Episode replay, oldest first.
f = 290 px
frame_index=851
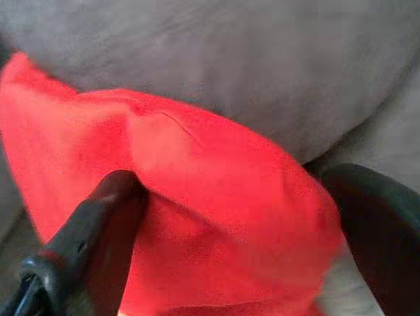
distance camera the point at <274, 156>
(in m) 0.082
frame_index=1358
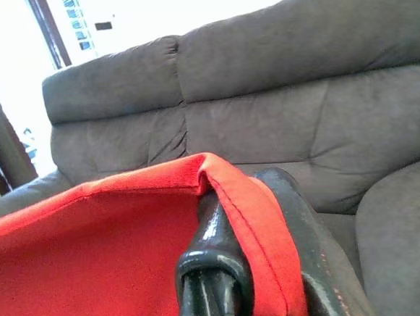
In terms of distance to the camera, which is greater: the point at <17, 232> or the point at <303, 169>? point at <303, 169>
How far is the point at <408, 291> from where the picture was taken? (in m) 0.380
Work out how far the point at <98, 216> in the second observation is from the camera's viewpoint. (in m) 0.092
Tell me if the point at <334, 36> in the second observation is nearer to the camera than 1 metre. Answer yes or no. yes
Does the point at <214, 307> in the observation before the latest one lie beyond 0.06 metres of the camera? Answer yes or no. yes
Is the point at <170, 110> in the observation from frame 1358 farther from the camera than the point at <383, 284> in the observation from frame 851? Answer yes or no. yes
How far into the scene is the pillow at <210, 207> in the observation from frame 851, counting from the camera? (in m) 0.078
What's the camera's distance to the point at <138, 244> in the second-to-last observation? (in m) 0.101
